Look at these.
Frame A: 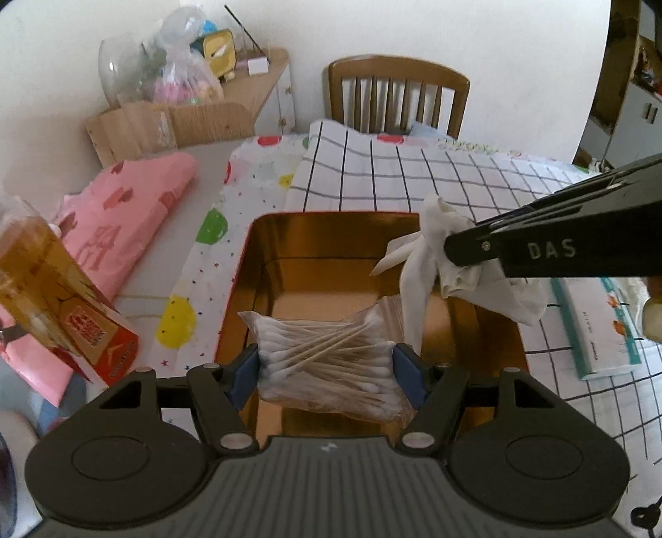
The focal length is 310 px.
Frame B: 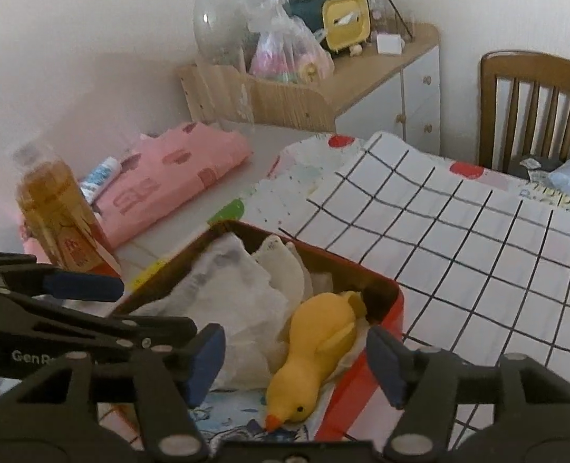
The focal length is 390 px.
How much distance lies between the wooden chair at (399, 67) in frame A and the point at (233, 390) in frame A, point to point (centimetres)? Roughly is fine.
103 centimetres.
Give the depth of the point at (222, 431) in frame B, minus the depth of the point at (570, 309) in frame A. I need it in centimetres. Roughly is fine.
-3 centimetres.
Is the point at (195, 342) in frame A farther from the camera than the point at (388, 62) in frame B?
No.
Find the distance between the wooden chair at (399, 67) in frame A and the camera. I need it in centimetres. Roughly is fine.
80 centimetres.
